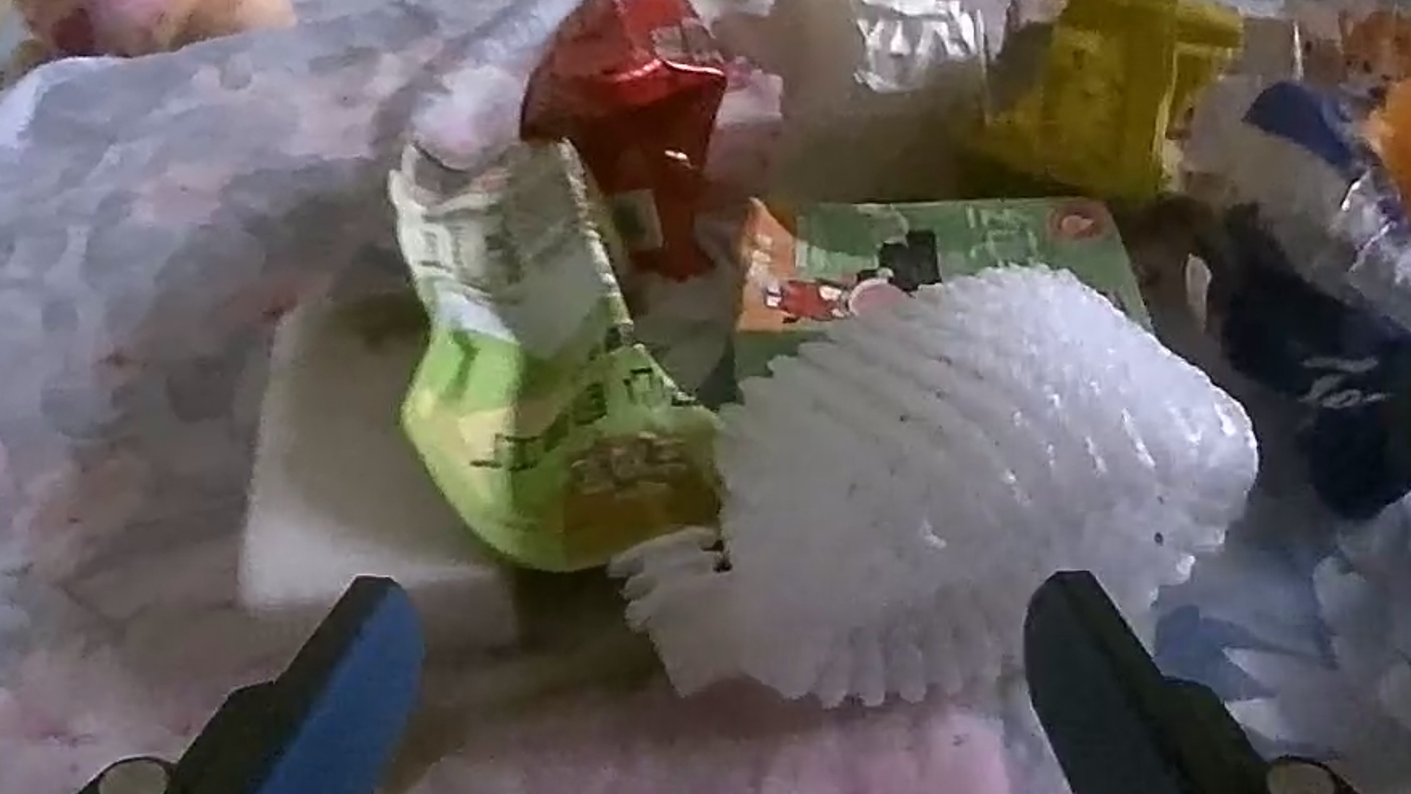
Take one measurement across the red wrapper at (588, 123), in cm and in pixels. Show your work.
Physical span ≈ 5.0 cm
Edges: (519, 116), (712, 138)
Span in the image = sqrt((712 - 519)^2 + (138 - 116)^2) = 194 px
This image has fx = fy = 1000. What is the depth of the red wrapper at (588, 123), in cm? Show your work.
Depth = focal length * physical span / span in the image = 1000 * 5.0 / 194 = 25.8 cm
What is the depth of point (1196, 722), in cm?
7.5
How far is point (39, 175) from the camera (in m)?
0.347
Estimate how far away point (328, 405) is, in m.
0.184
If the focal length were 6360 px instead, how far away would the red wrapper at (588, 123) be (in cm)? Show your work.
Depth = focal length * physical span / span in the image = 6360 * 5.0 / 194 = 163.9 cm
